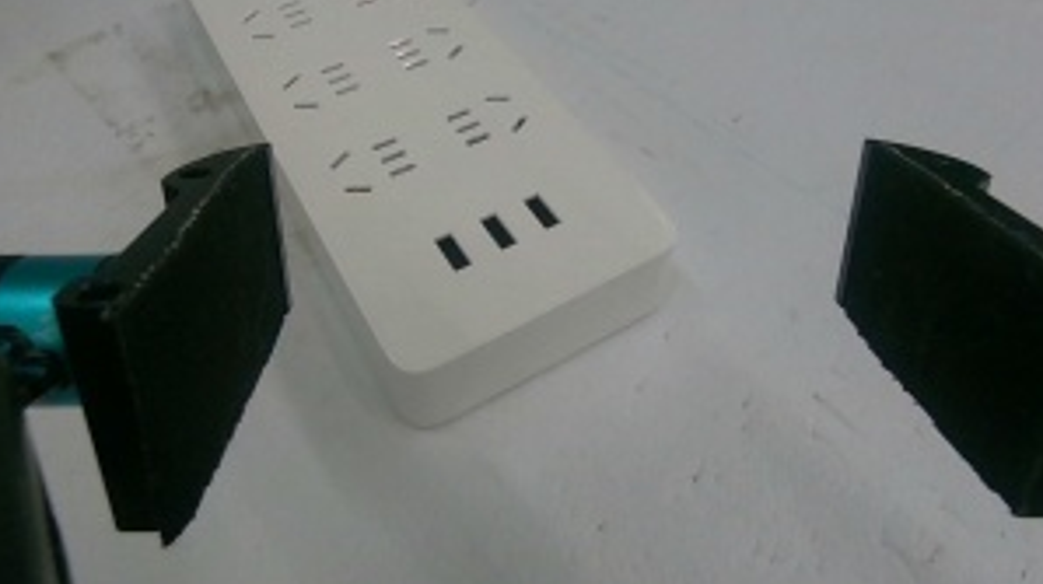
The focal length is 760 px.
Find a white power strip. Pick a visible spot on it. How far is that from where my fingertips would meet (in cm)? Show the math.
Where the fingertips would meet: pixel (562, 288), depth ≈ 11.2 cm
White power strip: pixel (495, 239), depth ≈ 20.4 cm
Forward = object depth - fingertip depth = 20.4 - 11.2 = 9.2 cm
Right of the fingertips ≈ -1.1 cm
Down from the fingertips ≈ -0.6 cm
Distance = sqrt(forward^2 + right^2 + down^2) = sqrt(9.2^2 + (-1.1)^2 + (-0.6)^2) = 9.3 cm
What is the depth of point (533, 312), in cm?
19.0
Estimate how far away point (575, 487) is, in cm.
19.2
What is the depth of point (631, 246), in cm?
20.3
